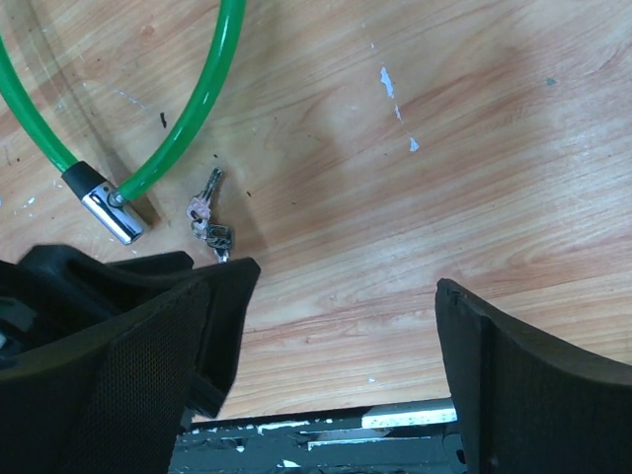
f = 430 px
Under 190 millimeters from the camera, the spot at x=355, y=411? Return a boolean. false
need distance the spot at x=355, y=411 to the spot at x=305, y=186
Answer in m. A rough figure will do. roughly 0.15 meters
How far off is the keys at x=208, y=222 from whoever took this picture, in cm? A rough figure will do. roughly 27 centimeters
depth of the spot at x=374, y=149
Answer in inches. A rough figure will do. roughly 9 inches
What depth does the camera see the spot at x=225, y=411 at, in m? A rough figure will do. roughly 0.33 meters
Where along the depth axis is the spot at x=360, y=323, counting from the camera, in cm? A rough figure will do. roughly 25 centimeters
